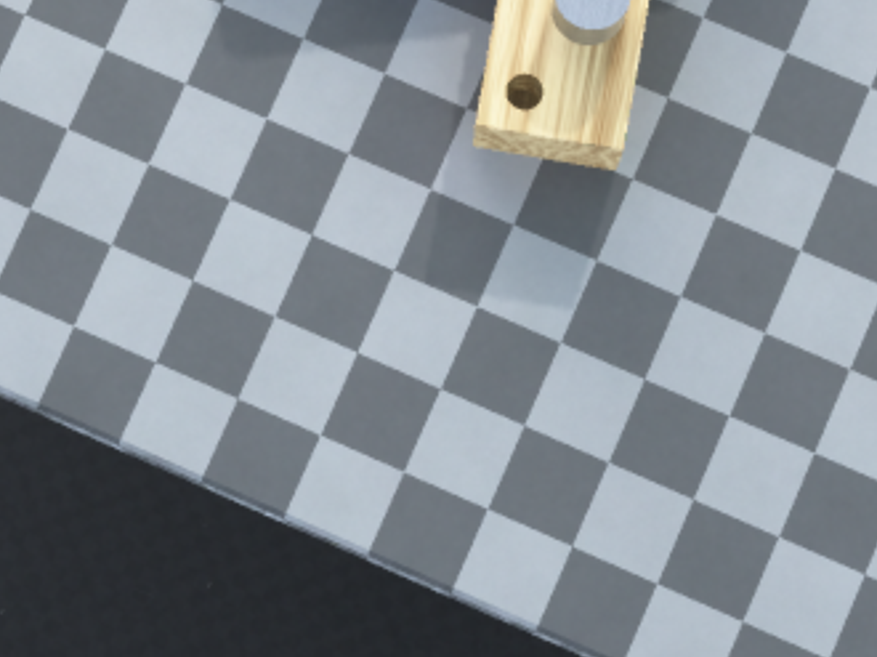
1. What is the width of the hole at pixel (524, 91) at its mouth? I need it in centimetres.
1.1 centimetres
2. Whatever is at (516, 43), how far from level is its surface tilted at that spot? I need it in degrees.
0°
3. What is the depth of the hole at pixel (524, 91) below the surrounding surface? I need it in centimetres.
2.0 centimetres
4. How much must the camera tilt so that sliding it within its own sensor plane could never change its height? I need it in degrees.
8°
